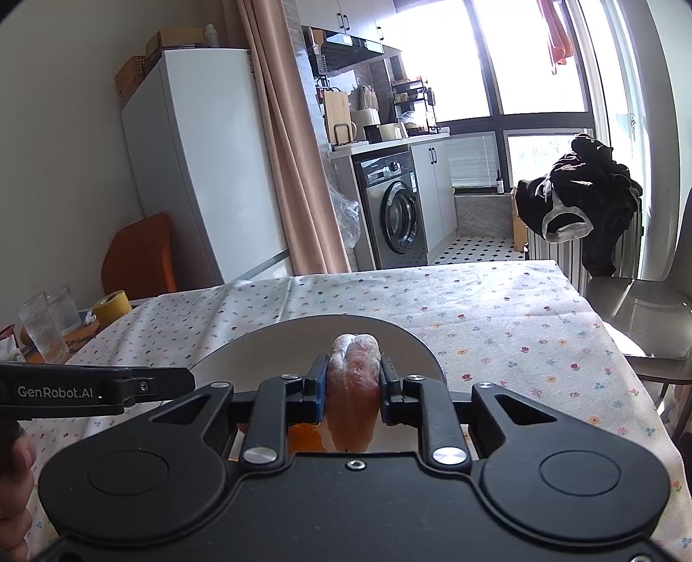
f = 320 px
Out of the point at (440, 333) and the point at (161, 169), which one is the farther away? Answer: The point at (161, 169)
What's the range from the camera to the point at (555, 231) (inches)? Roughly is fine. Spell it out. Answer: Thirty-five inches
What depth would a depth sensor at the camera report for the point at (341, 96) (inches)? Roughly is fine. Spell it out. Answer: Sixty inches
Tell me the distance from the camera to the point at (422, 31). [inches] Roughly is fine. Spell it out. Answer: Eighty-three inches
